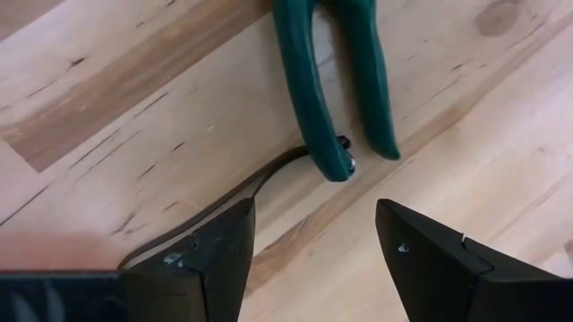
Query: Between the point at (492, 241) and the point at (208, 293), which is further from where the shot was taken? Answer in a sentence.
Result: From the camera's viewpoint, the farther of the point at (208, 293) and the point at (492, 241) is the point at (492, 241).
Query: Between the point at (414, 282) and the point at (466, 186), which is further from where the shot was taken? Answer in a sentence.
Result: From the camera's viewpoint, the farther of the point at (466, 186) and the point at (414, 282) is the point at (466, 186).
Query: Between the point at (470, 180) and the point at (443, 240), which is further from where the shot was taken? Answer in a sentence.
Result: From the camera's viewpoint, the farther of the point at (443, 240) and the point at (470, 180) is the point at (470, 180).
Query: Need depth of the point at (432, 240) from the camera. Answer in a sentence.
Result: From the viewpoint of this photo, the point at (432, 240) is 2.7 inches away.
